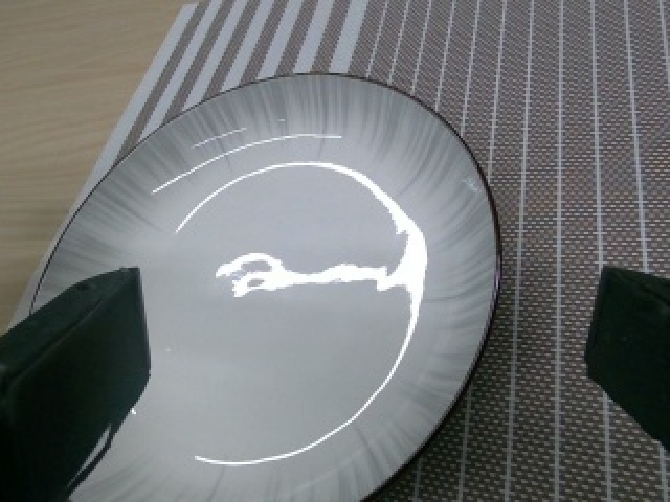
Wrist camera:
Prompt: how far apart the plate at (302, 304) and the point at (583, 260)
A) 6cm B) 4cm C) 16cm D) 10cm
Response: D

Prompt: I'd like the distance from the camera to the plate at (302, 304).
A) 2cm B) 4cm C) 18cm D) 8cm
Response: C

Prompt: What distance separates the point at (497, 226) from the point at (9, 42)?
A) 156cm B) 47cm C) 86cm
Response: B

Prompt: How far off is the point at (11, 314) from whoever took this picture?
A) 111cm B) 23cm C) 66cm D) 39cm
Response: B

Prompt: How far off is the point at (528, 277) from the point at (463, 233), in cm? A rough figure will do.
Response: 3cm

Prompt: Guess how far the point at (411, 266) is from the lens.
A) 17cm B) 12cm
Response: A

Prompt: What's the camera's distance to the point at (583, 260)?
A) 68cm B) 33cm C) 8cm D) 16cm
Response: D

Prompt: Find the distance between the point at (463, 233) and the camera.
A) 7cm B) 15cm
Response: B

